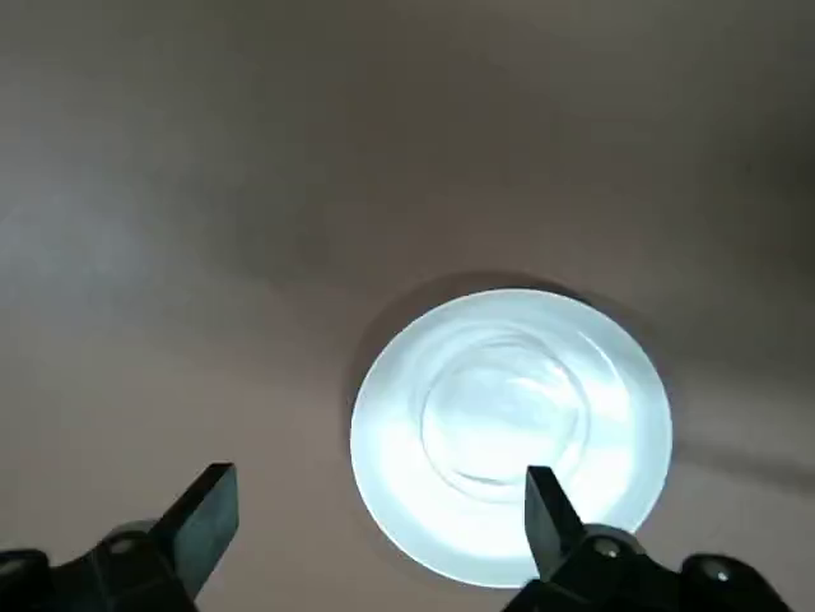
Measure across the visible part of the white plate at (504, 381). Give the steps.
True span: about 18.8 cm
Edges: (364, 502), (650, 362)
Span in the image = sqrt((650 - 364)^2 + (502 - 362)^2) = 318 px
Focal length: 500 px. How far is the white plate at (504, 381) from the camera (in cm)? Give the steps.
Depth = focal length * true span / span in the image = 500 * 18.8 / 318 = 29.6 cm
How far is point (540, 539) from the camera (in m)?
0.120
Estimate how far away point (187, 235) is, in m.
0.297
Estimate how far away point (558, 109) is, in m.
0.275
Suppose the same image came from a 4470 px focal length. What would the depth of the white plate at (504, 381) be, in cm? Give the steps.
Depth = focal length * true span / span in the image = 4470 * 18.8 / 318 = 264.3 cm
